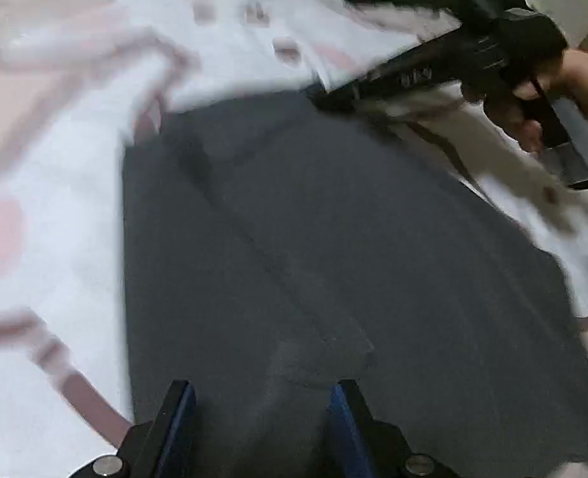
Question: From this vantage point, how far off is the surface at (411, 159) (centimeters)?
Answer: 25.3 centimeters

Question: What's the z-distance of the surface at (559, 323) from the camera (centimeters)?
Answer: 21.9 centimeters

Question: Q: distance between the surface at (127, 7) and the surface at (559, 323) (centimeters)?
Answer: 40.2 centimeters

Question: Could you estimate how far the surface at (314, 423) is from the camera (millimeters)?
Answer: 141 millimeters

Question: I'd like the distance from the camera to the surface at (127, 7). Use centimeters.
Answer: 26.9 centimeters

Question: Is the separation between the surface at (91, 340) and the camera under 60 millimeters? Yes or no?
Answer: no

